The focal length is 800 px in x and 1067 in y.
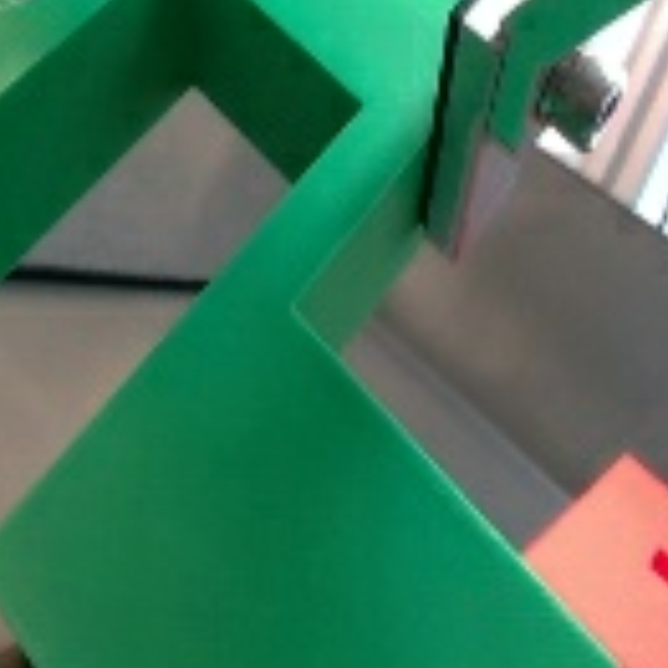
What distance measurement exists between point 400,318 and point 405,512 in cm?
51.2

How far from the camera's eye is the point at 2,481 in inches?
9.70

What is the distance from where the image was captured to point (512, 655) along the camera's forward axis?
97mm

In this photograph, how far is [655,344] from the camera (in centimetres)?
54.1

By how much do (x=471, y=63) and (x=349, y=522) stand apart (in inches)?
1.90

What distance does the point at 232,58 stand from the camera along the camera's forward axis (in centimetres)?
14.2

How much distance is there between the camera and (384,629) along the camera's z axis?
9.7 cm

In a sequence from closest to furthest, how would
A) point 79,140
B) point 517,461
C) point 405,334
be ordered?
point 79,140
point 517,461
point 405,334

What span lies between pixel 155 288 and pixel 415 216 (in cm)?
31.0

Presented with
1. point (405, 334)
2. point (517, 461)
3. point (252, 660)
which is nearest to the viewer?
point (252, 660)

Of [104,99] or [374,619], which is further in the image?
[104,99]

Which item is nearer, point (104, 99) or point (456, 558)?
point (456, 558)

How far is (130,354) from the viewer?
356mm

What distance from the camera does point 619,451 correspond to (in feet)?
1.792

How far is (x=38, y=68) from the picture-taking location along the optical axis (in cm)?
12.3

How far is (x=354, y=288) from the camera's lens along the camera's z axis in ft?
0.427

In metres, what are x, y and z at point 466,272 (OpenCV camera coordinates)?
(0.097, -0.035, 0.595)

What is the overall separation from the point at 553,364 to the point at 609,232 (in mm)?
78

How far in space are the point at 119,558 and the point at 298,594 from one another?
2.2 cm

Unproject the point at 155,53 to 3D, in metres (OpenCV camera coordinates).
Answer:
(-0.033, -0.039, 0.142)

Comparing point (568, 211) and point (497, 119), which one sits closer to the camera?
point (497, 119)

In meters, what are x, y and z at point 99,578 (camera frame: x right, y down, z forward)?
(-0.028, 0.022, 0.096)

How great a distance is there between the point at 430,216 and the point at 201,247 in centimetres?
34.3
